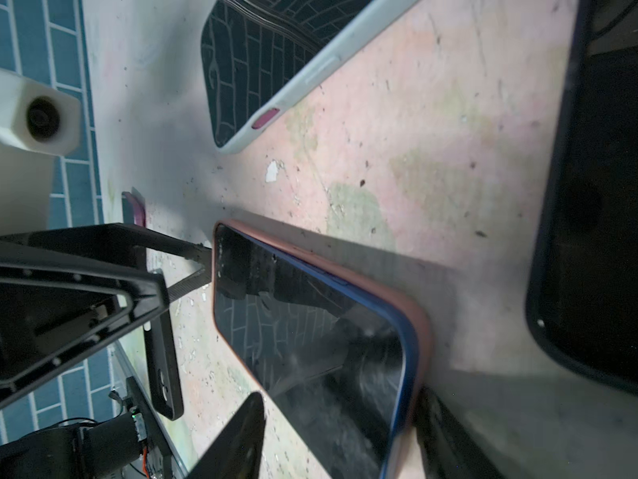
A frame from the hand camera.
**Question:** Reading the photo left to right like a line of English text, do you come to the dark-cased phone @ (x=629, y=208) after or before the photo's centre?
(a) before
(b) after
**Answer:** b

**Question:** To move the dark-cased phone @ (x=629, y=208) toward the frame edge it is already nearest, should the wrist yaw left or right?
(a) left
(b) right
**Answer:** a

